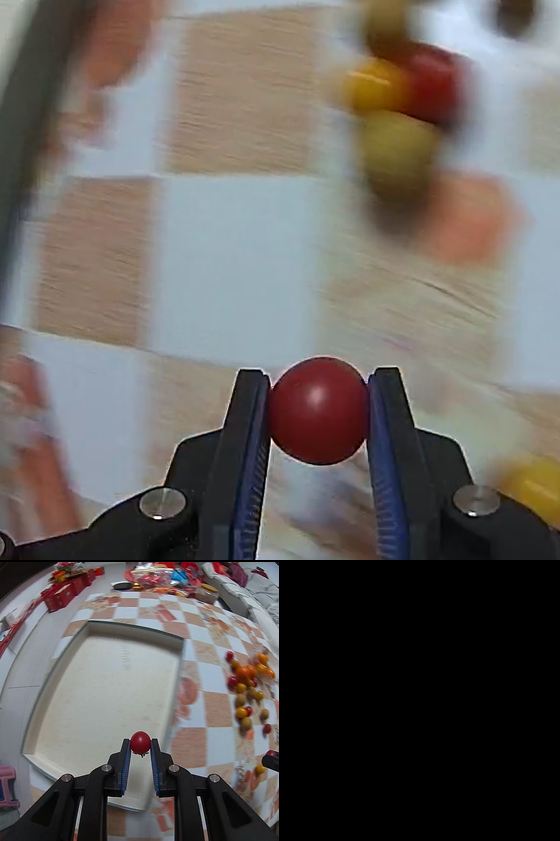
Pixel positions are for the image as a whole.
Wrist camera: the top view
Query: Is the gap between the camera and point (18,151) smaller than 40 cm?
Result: Yes
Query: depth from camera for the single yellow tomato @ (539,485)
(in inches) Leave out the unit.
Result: 5.9
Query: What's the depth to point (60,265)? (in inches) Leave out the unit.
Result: 9.3
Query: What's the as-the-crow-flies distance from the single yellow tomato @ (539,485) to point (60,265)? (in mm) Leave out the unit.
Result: 196
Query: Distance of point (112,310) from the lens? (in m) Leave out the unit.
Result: 0.227
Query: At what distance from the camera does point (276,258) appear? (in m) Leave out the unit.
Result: 0.203
